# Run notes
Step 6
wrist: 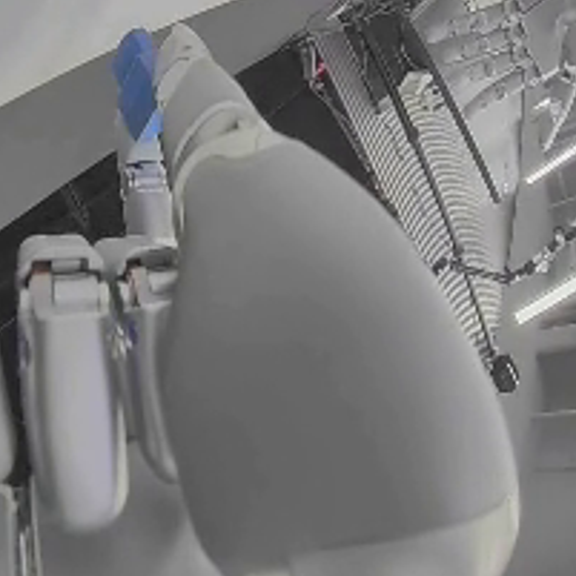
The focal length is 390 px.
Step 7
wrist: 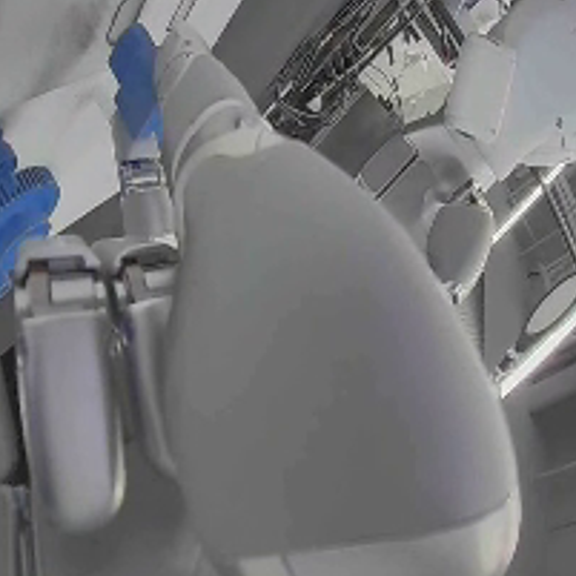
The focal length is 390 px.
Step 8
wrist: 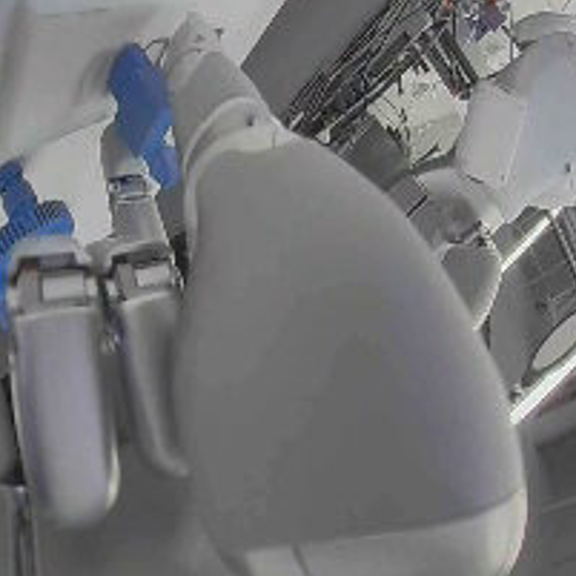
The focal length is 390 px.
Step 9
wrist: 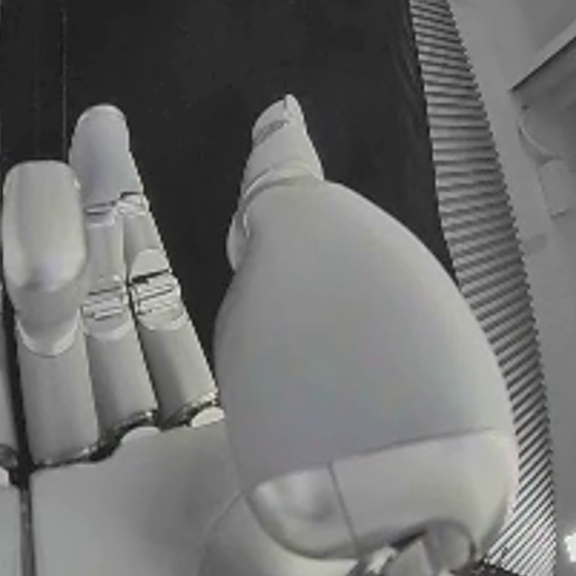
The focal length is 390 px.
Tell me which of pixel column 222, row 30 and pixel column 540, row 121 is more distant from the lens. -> pixel column 540, row 121
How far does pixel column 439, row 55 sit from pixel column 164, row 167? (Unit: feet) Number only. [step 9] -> 4.1
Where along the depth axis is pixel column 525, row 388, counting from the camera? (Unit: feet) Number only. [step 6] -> 9.2
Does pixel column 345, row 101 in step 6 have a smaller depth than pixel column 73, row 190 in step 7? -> No.
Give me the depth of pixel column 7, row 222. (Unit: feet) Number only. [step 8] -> 0.5
